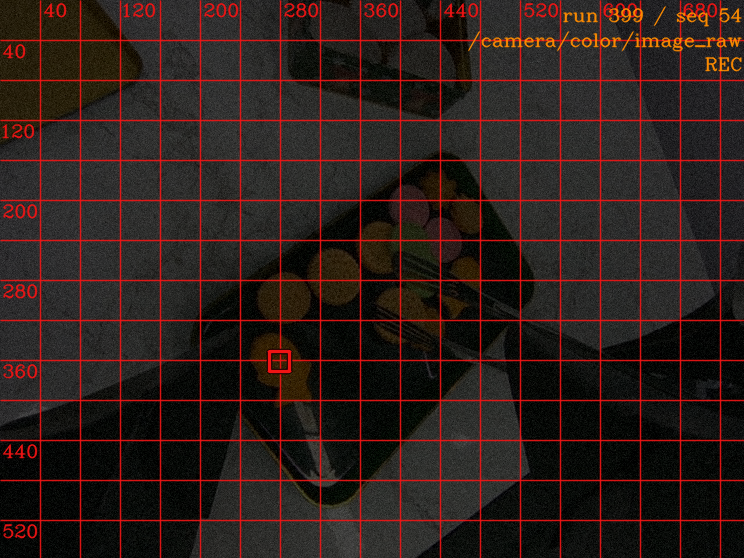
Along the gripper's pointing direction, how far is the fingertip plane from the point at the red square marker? 9 cm
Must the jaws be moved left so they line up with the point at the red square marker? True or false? true
